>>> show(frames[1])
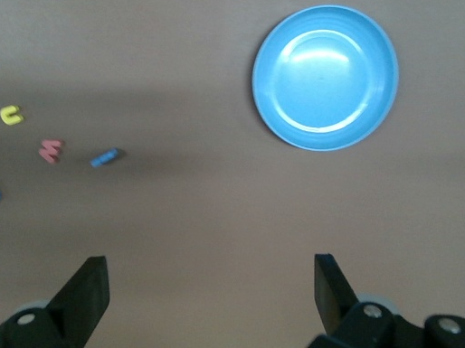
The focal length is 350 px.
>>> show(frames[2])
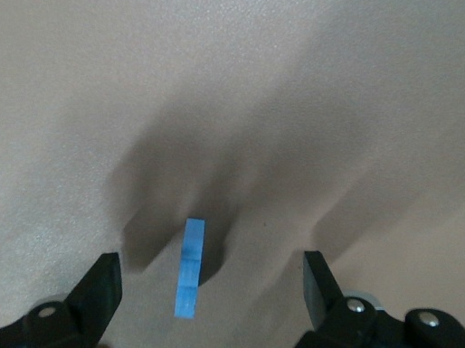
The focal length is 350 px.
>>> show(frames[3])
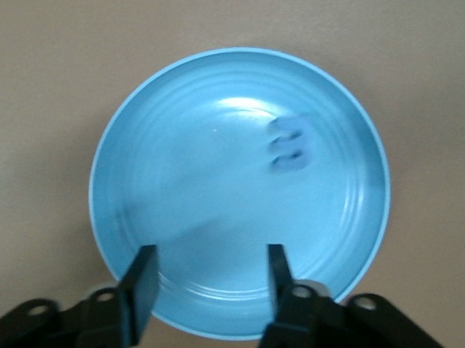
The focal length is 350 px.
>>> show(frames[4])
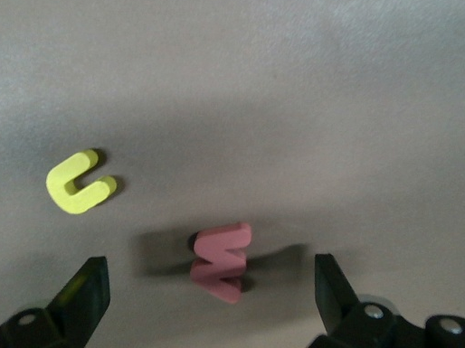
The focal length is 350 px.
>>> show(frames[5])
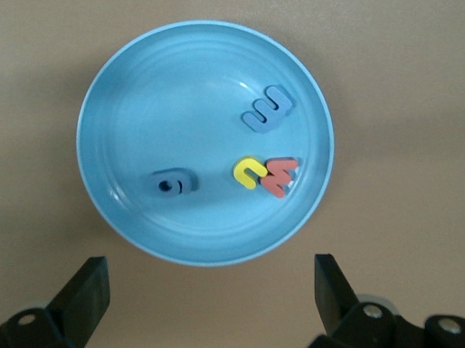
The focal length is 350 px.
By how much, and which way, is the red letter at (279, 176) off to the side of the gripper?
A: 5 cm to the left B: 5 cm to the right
B: 5 cm to the right
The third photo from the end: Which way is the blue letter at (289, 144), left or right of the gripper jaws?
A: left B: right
B: right
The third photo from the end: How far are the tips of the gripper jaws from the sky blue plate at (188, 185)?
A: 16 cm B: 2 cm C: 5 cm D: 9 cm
D: 9 cm
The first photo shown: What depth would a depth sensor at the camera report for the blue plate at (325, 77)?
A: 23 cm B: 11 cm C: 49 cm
C: 49 cm
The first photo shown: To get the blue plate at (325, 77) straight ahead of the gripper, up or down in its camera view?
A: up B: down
A: up
